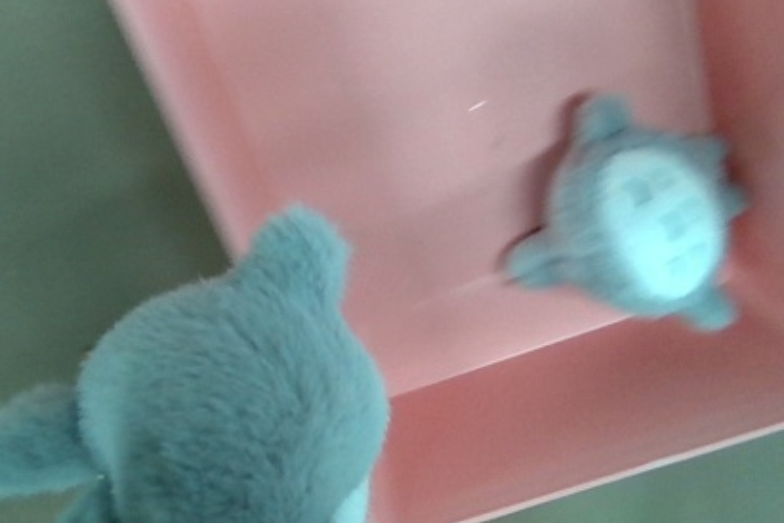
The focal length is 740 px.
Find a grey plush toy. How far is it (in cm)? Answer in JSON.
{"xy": [643, 201], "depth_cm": 31.6}
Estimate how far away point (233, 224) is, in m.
0.289
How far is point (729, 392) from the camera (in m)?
0.359
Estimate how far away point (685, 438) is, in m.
0.346
